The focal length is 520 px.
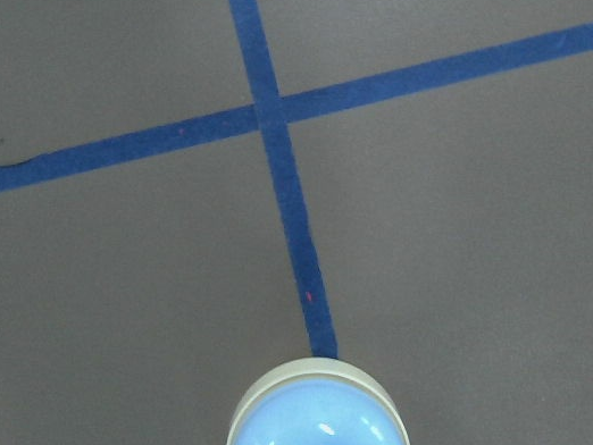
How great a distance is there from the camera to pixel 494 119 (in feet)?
0.63

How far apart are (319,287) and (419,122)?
7.1 cm

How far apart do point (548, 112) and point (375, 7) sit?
0.07 meters

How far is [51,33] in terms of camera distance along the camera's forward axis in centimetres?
19.0

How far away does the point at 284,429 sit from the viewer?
0.17 meters

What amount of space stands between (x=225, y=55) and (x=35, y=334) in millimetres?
125

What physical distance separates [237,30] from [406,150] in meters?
0.08

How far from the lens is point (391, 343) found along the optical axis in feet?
0.64

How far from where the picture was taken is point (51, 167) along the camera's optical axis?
19.1 cm

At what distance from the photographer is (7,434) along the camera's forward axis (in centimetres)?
19.4

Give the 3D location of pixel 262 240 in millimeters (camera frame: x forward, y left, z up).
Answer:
(193, 12, -6)

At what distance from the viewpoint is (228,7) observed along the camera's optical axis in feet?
0.62

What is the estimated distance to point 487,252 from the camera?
0.20 metres

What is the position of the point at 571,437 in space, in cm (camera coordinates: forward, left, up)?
(19.8, -10.2, -7.9)

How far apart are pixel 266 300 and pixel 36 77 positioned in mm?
118

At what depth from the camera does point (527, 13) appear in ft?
0.63

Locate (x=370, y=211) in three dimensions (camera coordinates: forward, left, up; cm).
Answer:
(19.3, -2.7, 0.4)

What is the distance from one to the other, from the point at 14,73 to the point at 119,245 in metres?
0.07
